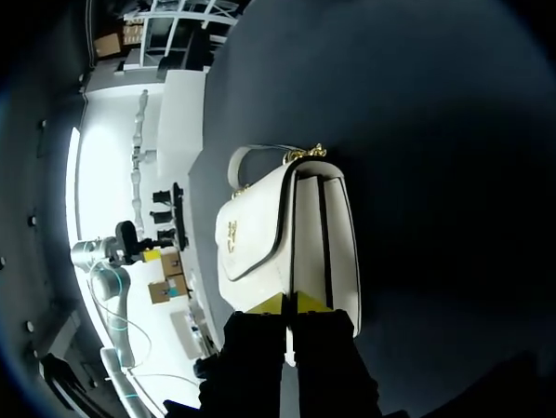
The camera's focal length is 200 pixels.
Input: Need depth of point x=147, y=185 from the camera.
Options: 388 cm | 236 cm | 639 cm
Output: 236 cm
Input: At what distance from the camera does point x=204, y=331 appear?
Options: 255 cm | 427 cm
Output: 255 cm
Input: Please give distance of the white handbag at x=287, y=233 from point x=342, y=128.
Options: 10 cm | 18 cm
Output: 10 cm
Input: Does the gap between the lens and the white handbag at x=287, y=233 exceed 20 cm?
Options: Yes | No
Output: No
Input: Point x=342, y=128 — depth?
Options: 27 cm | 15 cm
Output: 15 cm
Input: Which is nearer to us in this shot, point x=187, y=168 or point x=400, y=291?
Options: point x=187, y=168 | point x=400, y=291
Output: point x=400, y=291
